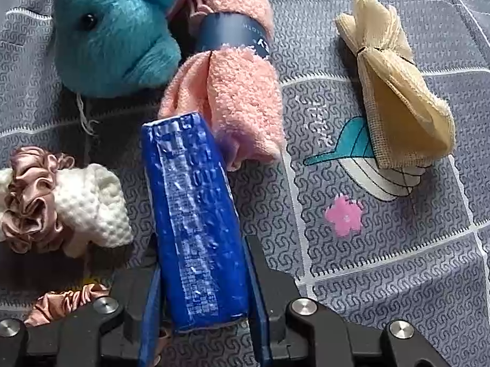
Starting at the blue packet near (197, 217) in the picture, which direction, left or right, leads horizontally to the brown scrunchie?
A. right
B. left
B
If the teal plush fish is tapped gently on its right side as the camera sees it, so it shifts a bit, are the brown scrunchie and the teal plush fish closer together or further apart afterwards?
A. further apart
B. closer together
B
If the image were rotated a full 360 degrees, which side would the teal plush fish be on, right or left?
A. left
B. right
A
